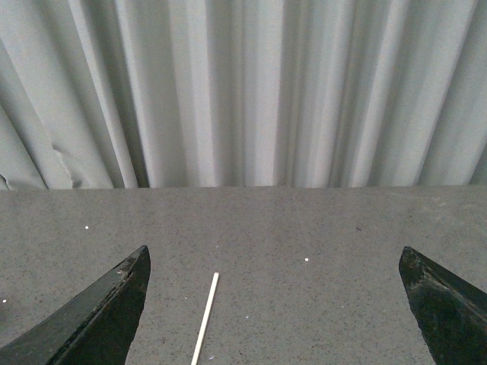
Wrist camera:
| planar TCP move to the stick | left by 5.2 cm, then down by 28.1 cm |
| the stick depth value | 46.4 cm |
